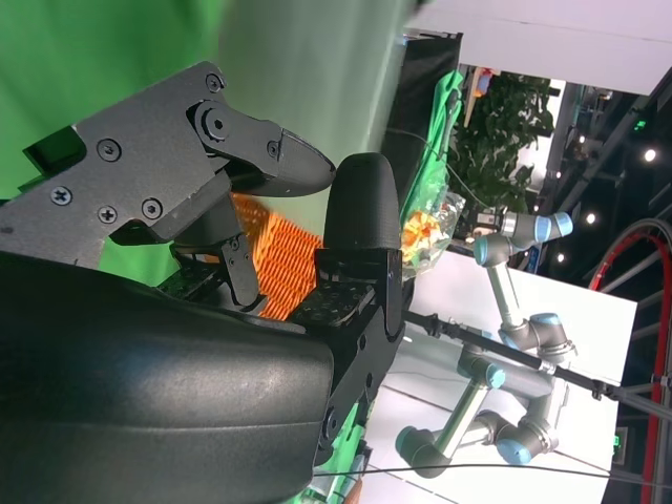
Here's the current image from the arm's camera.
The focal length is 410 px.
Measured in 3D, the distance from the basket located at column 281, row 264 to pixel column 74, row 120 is 321 millimeters.
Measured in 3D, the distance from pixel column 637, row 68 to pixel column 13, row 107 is 2810 millimeters.
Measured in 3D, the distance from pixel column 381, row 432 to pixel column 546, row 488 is 721 millimeters.
